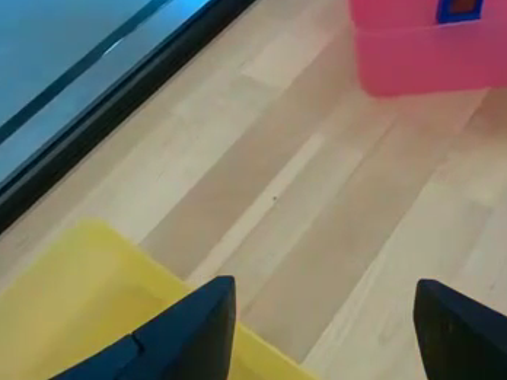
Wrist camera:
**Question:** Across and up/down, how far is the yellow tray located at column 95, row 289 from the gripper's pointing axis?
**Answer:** Left 12.9cm, down 9.1cm.

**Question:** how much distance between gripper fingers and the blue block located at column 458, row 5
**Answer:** 36.7cm.

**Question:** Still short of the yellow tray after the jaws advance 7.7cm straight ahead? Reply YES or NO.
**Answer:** YES.

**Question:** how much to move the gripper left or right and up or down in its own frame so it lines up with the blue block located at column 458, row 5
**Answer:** Right 13.7cm, up 8.7cm.

